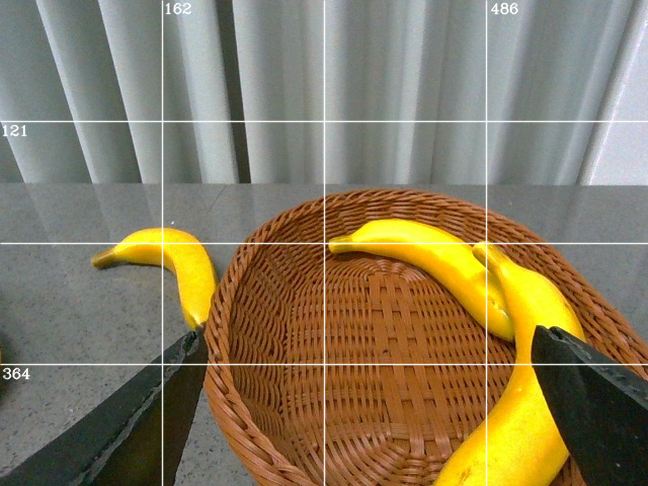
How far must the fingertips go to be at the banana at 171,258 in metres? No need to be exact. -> The banana at 171,258 is 0.32 meters away.
